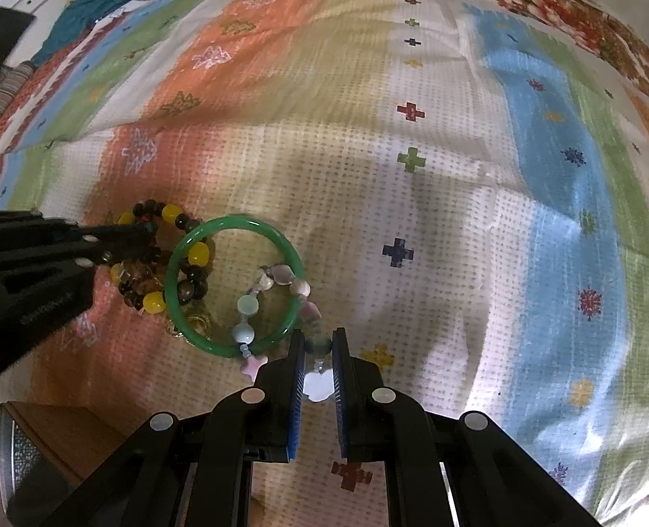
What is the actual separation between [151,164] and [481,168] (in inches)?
8.61

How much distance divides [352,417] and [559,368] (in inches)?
5.69

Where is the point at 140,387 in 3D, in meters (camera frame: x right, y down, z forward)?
(-0.106, 0.071, 0.135)

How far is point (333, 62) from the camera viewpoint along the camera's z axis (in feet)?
0.679

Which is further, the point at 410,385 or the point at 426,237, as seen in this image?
the point at 426,237

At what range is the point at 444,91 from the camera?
19.1 centimetres

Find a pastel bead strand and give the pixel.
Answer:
[270, 287]

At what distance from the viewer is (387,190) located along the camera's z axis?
0.161 m

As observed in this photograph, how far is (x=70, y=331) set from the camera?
0.464 ft

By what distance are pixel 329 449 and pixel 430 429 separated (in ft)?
0.262

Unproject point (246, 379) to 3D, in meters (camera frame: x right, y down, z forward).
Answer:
(-0.039, 0.058, 0.137)

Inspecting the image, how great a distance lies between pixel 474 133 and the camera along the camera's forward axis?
17.7cm

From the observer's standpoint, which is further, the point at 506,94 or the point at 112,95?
the point at 112,95

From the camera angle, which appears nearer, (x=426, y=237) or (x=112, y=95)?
(x=426, y=237)

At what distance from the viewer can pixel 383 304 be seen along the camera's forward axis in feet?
0.475

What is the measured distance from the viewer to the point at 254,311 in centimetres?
14.1

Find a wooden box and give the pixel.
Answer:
(58,436)

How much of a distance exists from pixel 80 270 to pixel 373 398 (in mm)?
105

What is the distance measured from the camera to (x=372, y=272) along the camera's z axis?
0.151 metres
